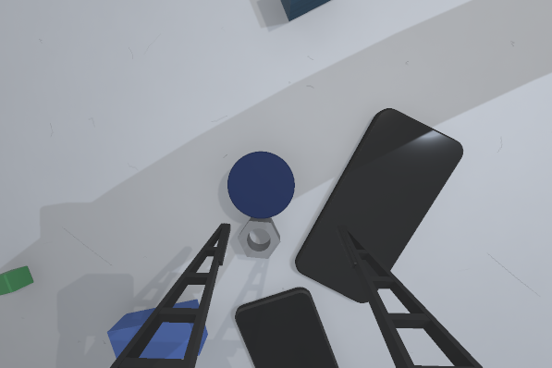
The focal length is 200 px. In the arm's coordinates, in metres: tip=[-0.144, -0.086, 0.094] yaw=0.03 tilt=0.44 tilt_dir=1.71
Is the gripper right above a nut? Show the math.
Nut: at (255, 247)
Where the gripper would land: (281, 208)
Offset right in the image: about -0.021 m
Offset up in the image: about -0.038 m
Image right, in the arm's axes = (cos(yaw), sin(yaw)) = (cos(0.03), sin(0.03)) = (1.000, 0.030)
Image up, in the arm's axes = (-sin(yaw), cos(yaw)) = (-0.030, 1.000)
Move = offset right * image right + offset up * image up = -0.021 * (1.000, 0.030) + (-0.038) * (-0.030, 1.000) = (-0.020, -0.039) m
Target = tip + move = (-0.144, -0.086) + (-0.020, -0.039) = (-0.164, -0.125) m
Length of the move = sqrt((-0.020)^2 + (-0.039)^2) = 0.044 m
Lined up (within 0.02 m)? 0.044 >= 0.02, so no
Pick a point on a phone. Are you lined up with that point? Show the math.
Phone: at (379, 199)
Where the gripper would land: (281, 208)
Offset right in the image: about 0.083 m
Offset up in the image: about 0.008 m
Image right, in the arm's axes = (cos(yaw), sin(yaw)) = (cos(0.03), sin(0.03)) = (1.000, 0.030)
Image up, in the arm's axes = (-sin(yaw), cos(yaw)) = (-0.030, 1.000)
Move = offset right * image right + offset up * image up = 0.083 * (1.000, 0.030) + 0.008 * (-0.030, 1.000) = (0.083, 0.010) m
Target = tip + move = (-0.144, -0.086) + (0.083, 0.010) = (-0.061, -0.076) m
Length of the move = sqrt(0.083^2 + 0.010^2) = 0.084 m
Lined up (within 0.02 m)? 0.084 >= 0.02, so no
